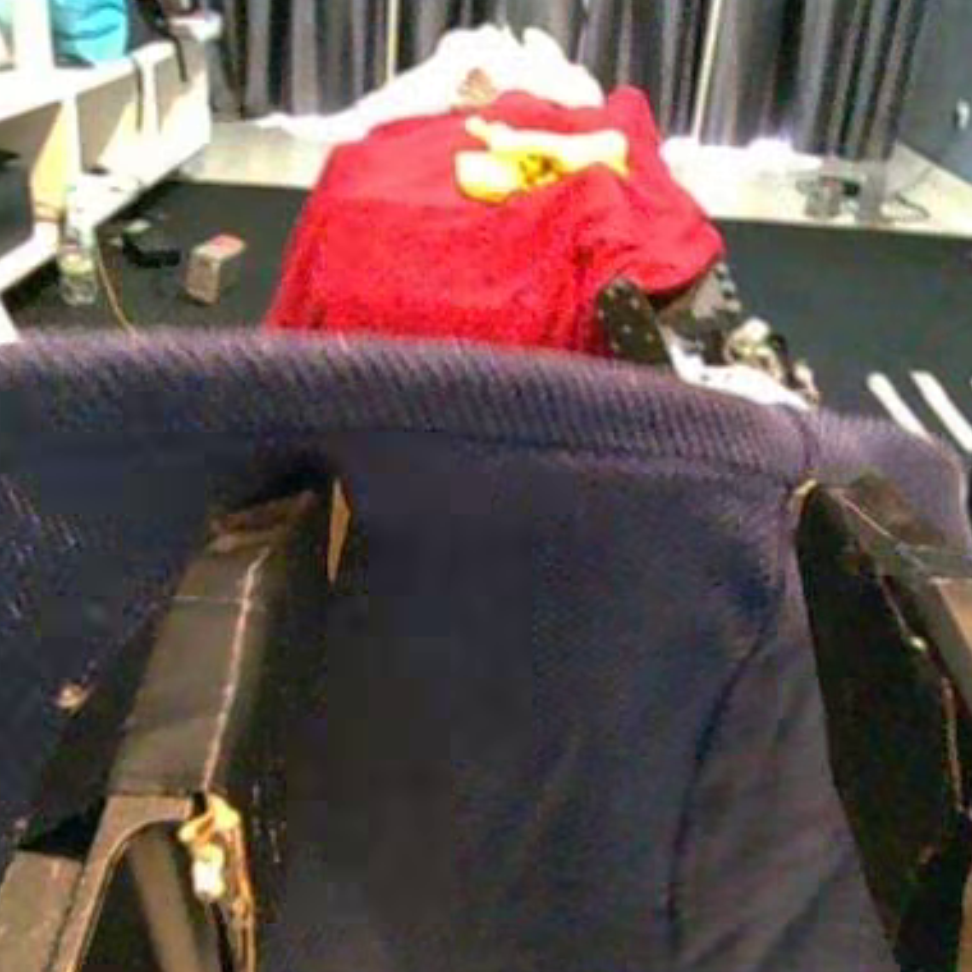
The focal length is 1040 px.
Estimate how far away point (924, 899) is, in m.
0.073
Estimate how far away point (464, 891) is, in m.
0.129
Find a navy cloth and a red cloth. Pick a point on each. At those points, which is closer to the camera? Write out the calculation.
Navy cloth: at (561, 781), depth ≈ 12.2 cm
Red cloth: at (395, 257), depth ≈ 123.7 cm
Compare the depths: 12.2 < 123.7
Closer: navy cloth
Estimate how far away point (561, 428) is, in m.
0.104
